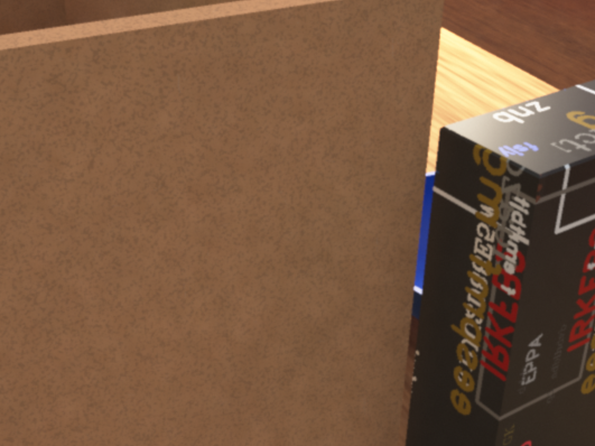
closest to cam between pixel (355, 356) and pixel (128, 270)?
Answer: Pixel (128, 270) is the nearer one.
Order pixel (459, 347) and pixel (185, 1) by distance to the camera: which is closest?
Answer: That would be pixel (459, 347).
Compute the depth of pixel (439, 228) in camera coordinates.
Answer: The depth is 32.8 cm.
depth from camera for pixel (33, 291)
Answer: It's about 27.0 cm away.
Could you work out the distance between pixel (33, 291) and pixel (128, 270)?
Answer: Estimated: 2.8 cm.
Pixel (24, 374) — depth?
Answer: 28.1 cm or so.
